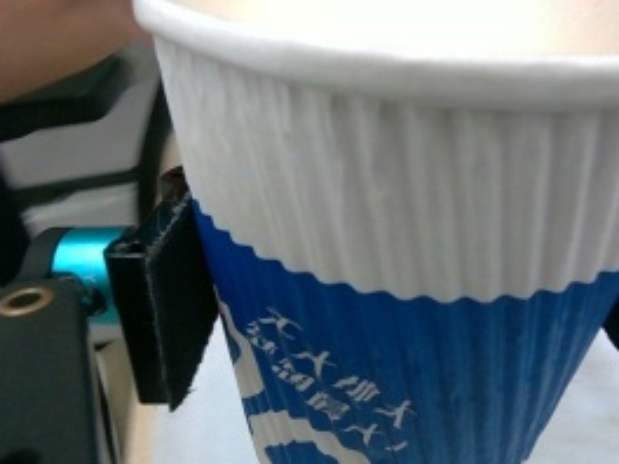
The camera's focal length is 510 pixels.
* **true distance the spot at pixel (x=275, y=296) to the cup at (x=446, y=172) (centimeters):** 3.2
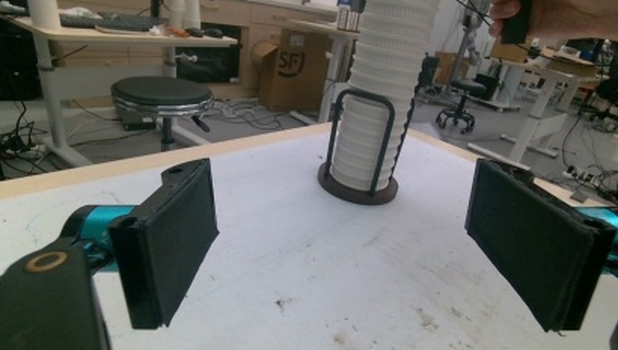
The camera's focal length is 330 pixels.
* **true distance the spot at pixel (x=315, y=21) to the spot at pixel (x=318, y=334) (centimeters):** 323.6
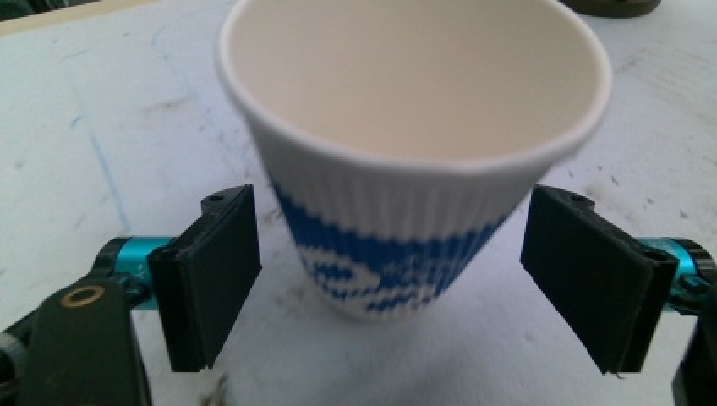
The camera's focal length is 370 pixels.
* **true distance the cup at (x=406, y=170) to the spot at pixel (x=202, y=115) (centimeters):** 18.1
